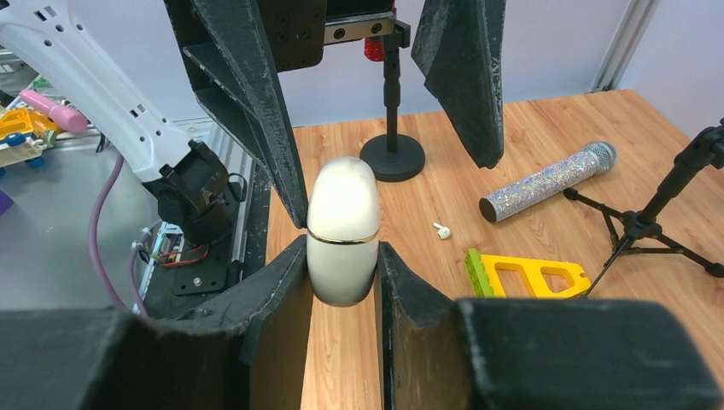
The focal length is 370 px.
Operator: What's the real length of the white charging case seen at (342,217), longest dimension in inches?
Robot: Around 1.8 in.
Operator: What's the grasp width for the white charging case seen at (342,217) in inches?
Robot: Around 0.8 in.
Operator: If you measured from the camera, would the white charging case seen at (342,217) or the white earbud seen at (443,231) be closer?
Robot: The white charging case.
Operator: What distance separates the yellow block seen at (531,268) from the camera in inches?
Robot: Around 17.7 in.
